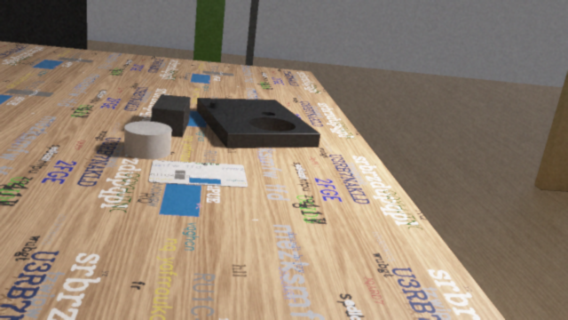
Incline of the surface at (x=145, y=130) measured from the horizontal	1 degree
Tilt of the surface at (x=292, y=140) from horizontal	90 degrees
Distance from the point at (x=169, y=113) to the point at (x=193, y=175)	12cm
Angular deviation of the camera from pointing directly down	71 degrees
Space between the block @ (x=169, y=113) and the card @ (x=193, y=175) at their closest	8cm
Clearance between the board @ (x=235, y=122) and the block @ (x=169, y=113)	2cm
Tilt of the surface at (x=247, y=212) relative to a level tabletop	0 degrees
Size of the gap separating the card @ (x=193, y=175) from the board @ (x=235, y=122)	5cm
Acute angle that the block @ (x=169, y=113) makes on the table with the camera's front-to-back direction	5 degrees
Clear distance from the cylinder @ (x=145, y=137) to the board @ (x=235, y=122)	6cm
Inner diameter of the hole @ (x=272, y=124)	5cm
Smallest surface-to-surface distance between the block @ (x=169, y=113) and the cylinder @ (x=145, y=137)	3cm
